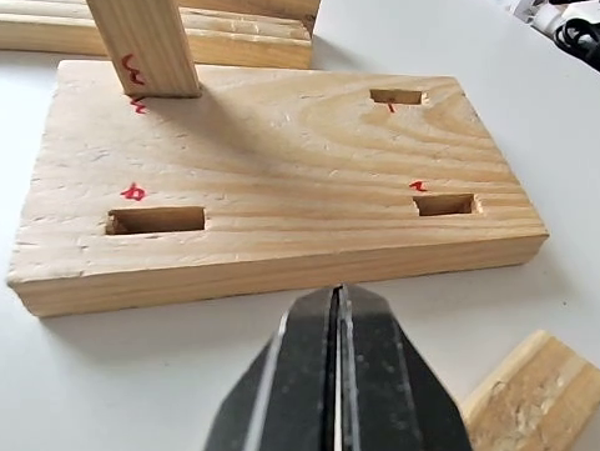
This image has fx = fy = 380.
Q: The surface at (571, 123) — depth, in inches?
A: 11.5 in
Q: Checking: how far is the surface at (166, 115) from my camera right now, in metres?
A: 0.199 m
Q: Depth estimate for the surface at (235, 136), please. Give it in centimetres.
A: 19.6 cm
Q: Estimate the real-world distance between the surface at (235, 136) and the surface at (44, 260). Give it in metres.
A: 0.096 m
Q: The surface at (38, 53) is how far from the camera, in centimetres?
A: 26.6 cm
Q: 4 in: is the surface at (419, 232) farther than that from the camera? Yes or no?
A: Yes
